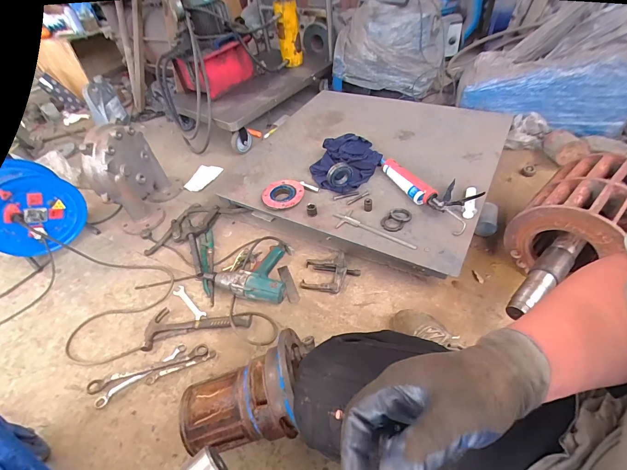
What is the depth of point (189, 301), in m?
1.01
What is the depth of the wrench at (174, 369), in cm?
87.0
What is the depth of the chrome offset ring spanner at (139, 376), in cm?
86.4
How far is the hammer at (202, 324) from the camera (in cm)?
95.6
